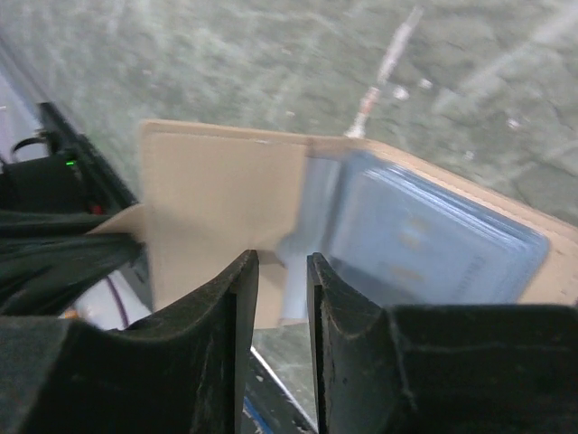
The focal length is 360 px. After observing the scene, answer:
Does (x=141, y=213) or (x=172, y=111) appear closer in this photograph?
(x=141, y=213)

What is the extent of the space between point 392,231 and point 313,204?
0.034m

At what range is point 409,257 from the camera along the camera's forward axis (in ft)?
0.452

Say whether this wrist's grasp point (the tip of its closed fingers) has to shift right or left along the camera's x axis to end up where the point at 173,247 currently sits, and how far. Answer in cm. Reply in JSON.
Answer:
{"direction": "left", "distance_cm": 4.9}

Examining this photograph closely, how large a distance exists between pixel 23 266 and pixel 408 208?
0.480ft

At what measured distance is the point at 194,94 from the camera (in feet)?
0.652

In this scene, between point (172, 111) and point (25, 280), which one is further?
point (172, 111)

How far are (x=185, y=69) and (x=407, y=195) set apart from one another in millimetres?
143

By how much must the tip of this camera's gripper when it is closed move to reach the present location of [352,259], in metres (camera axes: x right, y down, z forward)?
(0.028, 0.003, 0.007)

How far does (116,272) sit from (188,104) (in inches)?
10.81

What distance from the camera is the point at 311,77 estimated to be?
14.2cm

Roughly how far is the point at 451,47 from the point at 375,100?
0.097 feet

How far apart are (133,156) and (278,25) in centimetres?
18.8

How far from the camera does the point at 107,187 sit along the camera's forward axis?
320 mm

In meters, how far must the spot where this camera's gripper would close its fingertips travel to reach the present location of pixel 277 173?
0.036

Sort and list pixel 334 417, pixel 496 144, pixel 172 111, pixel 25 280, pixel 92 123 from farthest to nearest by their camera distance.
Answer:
pixel 92 123 > pixel 172 111 > pixel 25 280 > pixel 496 144 > pixel 334 417

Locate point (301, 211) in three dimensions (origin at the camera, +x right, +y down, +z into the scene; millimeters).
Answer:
(2, -1, 149)

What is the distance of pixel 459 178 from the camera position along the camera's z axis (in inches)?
4.54

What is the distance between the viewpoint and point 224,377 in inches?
3.21

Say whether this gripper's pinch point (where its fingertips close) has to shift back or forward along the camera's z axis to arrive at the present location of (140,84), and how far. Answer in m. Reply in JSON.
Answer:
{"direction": "forward", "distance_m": 0.087}

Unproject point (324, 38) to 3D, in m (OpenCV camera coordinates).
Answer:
(0.011, -0.066, 0.132)

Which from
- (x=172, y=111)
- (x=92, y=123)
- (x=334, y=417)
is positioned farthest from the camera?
(x=92, y=123)

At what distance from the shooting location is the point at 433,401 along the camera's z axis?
0.095 feet

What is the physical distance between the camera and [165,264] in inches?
6.18

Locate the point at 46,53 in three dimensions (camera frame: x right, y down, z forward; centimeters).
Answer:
(-24.3, -15.6, 34.2)

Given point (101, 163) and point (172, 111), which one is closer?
point (172, 111)

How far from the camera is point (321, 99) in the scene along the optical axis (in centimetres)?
14.2
